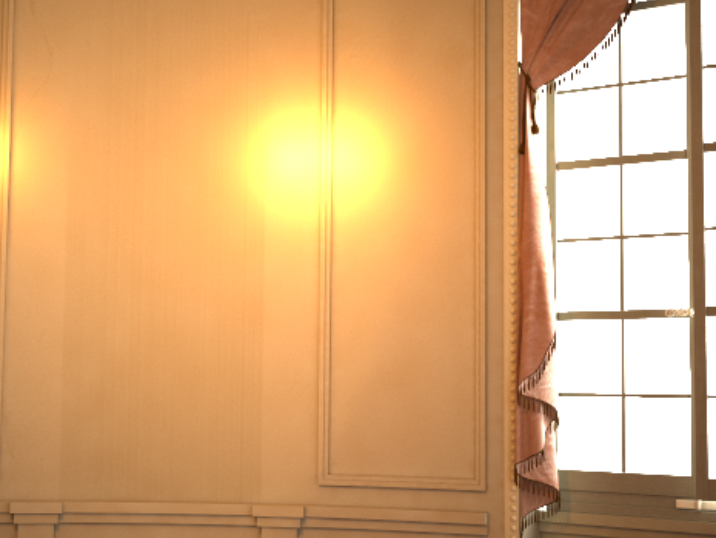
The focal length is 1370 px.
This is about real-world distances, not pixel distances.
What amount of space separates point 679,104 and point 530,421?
138cm

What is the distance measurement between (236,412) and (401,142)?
1321mm

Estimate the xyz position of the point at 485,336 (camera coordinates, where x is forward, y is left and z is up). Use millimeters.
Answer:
(5513, -509, -271)

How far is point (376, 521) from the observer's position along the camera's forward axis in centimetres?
557

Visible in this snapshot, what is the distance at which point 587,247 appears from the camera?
5630 millimetres

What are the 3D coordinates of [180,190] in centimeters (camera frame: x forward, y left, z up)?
(580, 76, 34)

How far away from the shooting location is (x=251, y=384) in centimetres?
572

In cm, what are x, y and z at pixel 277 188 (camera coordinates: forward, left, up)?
(578, 34, 34)

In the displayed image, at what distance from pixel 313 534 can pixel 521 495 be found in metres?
0.88

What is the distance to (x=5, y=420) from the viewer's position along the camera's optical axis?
5629 mm

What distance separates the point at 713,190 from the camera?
5.25 metres

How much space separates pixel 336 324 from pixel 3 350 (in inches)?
55.0

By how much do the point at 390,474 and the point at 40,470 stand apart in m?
1.45

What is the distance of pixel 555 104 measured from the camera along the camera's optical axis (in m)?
5.74

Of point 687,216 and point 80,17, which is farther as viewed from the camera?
point 80,17

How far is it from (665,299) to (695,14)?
1.10m

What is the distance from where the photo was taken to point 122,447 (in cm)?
570

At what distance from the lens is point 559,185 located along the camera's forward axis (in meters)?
5.72

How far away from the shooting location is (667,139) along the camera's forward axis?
5472mm

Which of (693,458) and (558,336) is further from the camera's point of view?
(558,336)
